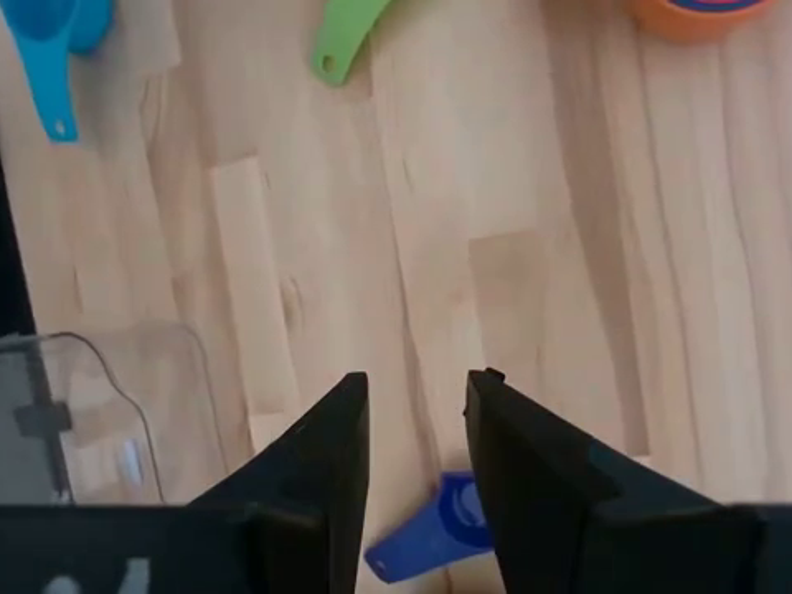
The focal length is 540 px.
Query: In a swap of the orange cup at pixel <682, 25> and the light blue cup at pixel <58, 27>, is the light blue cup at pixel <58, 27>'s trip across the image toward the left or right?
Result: right
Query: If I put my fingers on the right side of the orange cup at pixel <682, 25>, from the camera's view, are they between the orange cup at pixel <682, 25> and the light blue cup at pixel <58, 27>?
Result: no
